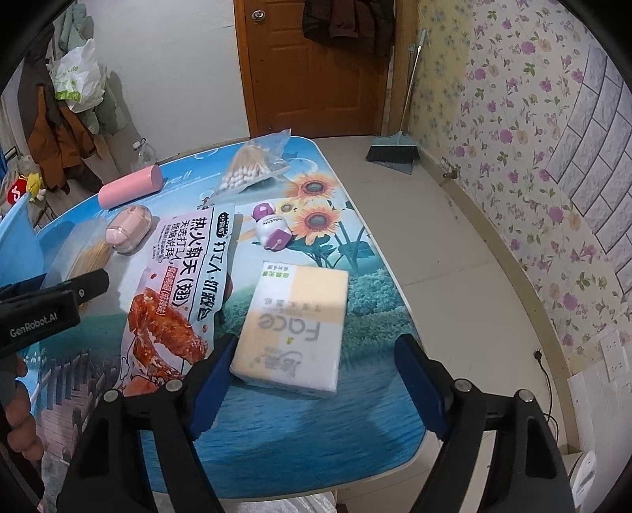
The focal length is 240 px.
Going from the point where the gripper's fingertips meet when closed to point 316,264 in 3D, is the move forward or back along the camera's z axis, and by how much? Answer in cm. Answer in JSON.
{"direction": "forward", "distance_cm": 2.6}

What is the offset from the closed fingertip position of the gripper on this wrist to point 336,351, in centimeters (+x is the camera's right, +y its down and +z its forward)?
(0.7, -0.2, -3.0)

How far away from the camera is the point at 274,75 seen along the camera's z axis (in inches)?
40.51

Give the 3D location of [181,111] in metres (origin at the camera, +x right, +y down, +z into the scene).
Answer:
(-0.814, -0.955, 1.044)

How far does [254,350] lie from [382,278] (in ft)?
0.290

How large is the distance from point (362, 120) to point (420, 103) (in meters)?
0.442

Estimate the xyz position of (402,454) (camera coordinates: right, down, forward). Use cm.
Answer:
(4.1, 8.8, 8.5)

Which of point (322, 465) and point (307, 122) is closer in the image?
point (322, 465)

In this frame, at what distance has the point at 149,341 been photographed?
0.356 feet

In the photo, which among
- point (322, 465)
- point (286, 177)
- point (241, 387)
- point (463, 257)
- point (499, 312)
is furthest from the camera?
point (463, 257)

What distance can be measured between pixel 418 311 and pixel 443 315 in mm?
94

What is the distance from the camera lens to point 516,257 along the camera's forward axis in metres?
0.747

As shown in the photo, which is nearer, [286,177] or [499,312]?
[286,177]

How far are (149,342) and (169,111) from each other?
5.129 ft

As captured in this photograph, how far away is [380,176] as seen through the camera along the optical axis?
3.838 feet

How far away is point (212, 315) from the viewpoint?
0.407 feet

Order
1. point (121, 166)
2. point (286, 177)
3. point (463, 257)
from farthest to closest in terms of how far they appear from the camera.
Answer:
point (121, 166), point (463, 257), point (286, 177)

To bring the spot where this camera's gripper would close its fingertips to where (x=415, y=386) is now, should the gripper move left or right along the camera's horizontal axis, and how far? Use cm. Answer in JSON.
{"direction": "right", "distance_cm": 3.8}

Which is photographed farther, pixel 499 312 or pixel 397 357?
pixel 499 312

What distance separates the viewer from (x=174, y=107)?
1006 millimetres

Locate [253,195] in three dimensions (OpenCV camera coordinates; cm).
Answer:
(-5.7, -6.7, 20.4)

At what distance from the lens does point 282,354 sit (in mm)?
98

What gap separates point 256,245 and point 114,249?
0.150 meters

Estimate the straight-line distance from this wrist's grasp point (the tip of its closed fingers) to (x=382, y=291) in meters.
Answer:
0.048

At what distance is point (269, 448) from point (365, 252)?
132mm

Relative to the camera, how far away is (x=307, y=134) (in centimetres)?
140.5

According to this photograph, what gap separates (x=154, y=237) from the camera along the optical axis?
0.577 ft
